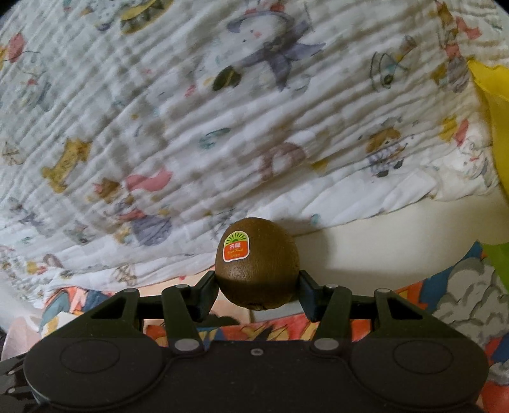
How wide does the hand have to open to take the kiwi at x=257, y=255 in centimeters? A rough figure will do.
Answer:
5
